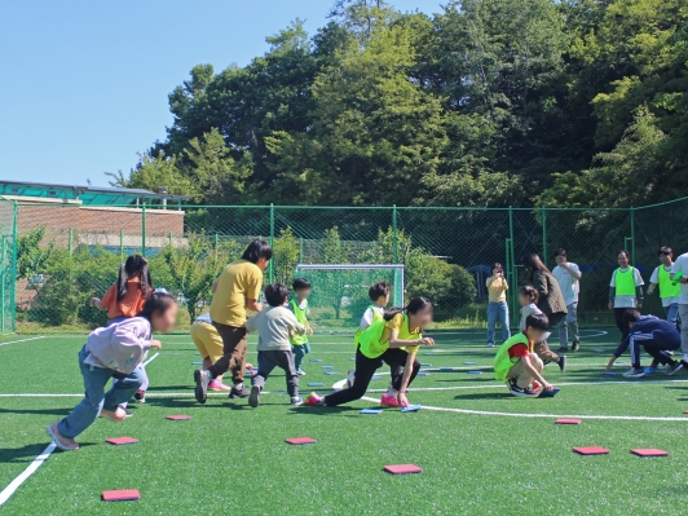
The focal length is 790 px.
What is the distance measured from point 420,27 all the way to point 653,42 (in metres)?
17.1

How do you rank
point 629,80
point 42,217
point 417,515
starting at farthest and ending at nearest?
point 629,80, point 42,217, point 417,515

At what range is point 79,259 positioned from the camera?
2042cm

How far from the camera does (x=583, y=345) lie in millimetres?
15469

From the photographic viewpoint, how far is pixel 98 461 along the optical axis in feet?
17.1

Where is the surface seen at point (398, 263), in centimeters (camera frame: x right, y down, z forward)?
(151, 14, 2169)

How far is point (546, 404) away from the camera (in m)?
7.63

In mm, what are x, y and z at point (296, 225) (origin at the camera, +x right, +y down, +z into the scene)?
(-1319, -904, 22018)

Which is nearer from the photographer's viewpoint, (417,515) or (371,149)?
(417,515)

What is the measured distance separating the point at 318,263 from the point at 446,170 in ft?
59.3

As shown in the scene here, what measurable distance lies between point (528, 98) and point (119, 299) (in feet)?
119

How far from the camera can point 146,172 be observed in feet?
169

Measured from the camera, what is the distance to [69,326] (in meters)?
20.0

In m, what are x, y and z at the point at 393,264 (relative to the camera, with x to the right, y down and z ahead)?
(1.31, 0.17, 20.76)

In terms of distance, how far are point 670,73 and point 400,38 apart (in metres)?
18.2

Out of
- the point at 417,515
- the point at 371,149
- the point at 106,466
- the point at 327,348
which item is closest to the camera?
the point at 417,515

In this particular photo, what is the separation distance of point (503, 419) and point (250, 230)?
53.2ft

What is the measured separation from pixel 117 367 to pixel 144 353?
0.68 ft

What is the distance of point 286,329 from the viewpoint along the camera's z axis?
7.76 metres

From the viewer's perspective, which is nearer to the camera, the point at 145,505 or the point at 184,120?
the point at 145,505

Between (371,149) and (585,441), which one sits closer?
(585,441)

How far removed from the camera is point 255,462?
5165 mm

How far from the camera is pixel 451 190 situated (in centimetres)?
3412
